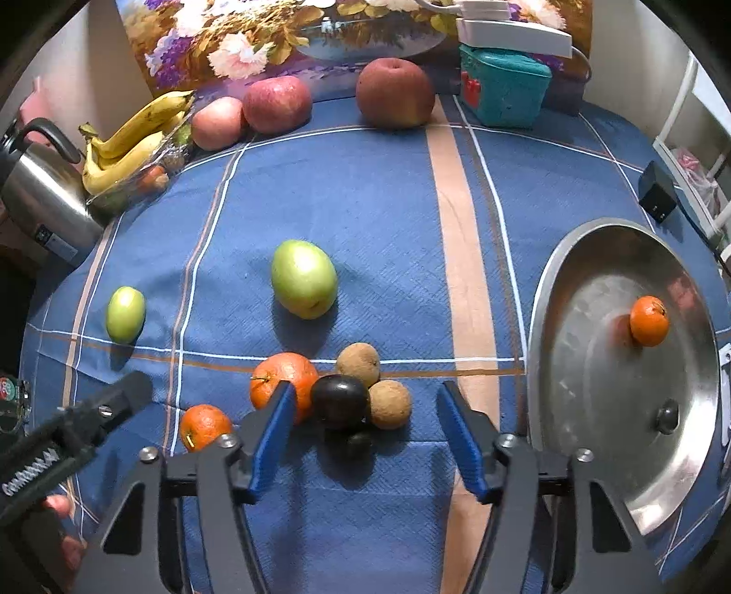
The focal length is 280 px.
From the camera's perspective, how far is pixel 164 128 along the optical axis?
218mm

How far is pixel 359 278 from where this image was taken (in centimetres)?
17.6

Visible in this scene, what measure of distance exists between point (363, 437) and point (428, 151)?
224mm

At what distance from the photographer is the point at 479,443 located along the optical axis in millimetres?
75

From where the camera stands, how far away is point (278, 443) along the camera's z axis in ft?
0.285

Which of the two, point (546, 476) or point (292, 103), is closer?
point (546, 476)

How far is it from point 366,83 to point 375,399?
0.254m

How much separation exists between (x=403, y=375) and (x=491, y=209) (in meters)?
0.134

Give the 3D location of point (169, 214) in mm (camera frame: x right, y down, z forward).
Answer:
(-211, -108, 236)

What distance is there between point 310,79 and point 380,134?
140 mm

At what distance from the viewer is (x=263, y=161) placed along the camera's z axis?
0.769ft

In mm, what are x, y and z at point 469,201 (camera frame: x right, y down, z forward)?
(78, -83, 184)

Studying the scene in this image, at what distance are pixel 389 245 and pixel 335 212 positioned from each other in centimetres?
5.1

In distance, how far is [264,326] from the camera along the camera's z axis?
0.578 feet

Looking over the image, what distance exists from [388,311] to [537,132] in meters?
0.265

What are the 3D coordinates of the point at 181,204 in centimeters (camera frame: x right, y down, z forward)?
(-19.7, -11.9, 23.8)

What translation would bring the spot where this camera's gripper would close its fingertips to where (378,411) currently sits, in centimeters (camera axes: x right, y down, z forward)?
(0.6, 1.1, 0.1)

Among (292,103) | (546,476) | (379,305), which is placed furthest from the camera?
(292,103)

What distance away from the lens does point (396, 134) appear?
8.75 inches

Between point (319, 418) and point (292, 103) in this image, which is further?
point (292, 103)

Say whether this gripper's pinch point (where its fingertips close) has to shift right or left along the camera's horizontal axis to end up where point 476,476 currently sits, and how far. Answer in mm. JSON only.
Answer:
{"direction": "right", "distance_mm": 31}

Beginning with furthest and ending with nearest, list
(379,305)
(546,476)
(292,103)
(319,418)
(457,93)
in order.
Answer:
(457,93)
(292,103)
(379,305)
(319,418)
(546,476)

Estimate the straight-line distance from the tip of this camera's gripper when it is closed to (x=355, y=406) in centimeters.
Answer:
1.0

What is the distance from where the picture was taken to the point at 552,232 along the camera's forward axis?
169 millimetres

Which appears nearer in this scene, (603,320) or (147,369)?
(603,320)

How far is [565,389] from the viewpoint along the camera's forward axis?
137 mm

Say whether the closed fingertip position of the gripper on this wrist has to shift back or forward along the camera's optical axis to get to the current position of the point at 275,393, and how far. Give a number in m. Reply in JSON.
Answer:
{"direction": "back", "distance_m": 0.026}
